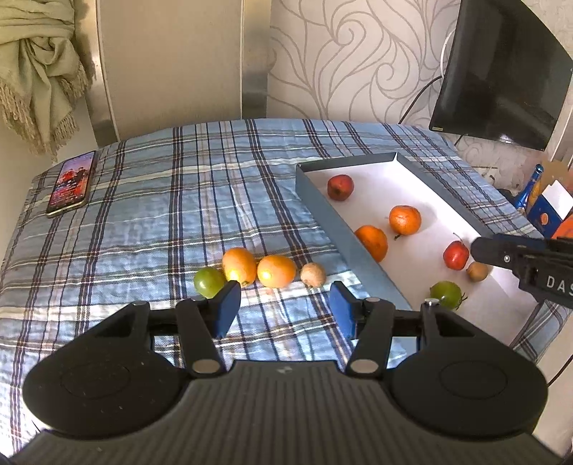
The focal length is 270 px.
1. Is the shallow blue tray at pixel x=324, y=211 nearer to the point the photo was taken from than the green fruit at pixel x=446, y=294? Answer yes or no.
No.
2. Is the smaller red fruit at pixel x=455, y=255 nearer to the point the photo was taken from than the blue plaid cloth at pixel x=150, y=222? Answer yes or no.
Yes.
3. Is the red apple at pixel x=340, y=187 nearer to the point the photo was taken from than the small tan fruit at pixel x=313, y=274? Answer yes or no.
No.
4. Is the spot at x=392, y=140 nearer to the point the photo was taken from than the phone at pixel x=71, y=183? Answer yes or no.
No.
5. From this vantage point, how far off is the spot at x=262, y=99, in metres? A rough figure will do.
Approximately 0.52 metres.
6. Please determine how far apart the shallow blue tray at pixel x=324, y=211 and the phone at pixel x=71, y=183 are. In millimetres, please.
Approximately 395 millimetres.
